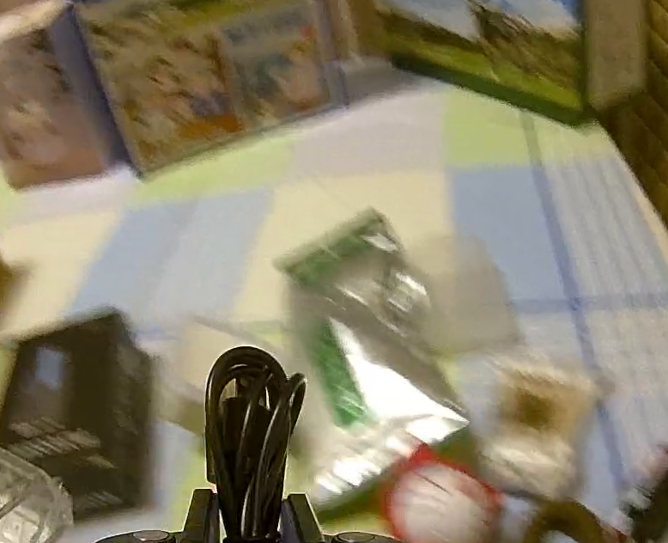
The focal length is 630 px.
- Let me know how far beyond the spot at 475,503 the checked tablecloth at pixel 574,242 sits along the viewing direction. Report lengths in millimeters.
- 187 mm.
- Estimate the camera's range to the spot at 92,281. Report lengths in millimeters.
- 491 mm.
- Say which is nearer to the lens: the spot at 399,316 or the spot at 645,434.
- The spot at 645,434.
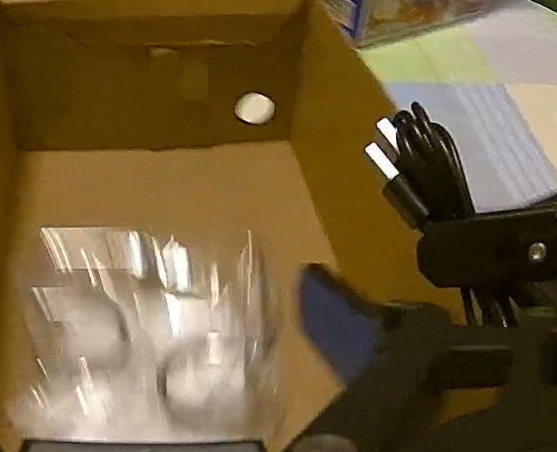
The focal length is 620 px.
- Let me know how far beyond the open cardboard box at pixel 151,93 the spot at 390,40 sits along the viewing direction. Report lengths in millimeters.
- 195 mm.
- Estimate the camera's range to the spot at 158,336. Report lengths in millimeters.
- 344 mm.
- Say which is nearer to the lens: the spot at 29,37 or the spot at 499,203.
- The spot at 29,37.
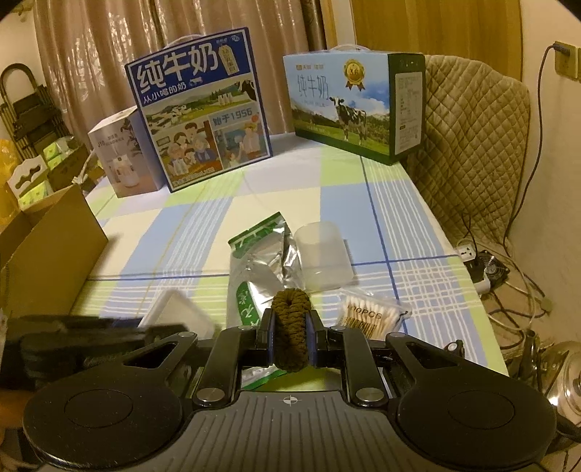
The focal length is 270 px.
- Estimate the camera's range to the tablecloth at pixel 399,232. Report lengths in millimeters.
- 324 mm.
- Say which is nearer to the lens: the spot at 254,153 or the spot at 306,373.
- The spot at 306,373.
